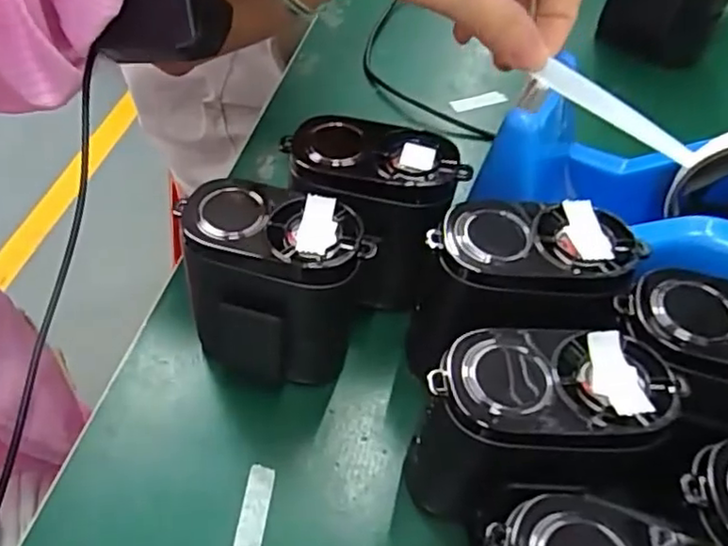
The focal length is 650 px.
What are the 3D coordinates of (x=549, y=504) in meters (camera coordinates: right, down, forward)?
(0.048, 0.061, 0.181)

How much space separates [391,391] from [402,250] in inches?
2.51

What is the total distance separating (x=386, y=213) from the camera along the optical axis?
10.05 inches

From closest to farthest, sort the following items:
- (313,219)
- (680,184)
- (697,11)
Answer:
(313,219)
(680,184)
(697,11)

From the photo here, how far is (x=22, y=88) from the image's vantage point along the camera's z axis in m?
0.292

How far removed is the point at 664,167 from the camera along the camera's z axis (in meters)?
0.306

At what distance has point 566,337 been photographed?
0.215 metres

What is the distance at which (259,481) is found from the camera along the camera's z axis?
0.835ft

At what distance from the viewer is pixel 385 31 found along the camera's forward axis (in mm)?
455

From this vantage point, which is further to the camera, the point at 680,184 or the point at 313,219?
the point at 680,184

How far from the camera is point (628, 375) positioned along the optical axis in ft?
0.683

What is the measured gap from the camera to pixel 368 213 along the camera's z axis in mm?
255

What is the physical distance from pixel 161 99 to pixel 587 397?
0.491 m

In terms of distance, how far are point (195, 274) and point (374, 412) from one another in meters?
0.102

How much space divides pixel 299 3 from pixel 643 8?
0.750 feet

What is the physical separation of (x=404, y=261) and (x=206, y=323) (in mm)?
87

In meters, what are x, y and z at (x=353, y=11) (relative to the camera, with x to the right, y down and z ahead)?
(-0.010, -0.184, 0.461)

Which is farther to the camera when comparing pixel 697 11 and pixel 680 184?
pixel 697 11

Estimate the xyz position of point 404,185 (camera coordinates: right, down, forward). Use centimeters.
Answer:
(1.4, -3.3, 25.1)

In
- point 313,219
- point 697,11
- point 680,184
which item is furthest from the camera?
point 697,11

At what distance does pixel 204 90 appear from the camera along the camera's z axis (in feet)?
1.872

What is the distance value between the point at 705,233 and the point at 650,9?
0.236m
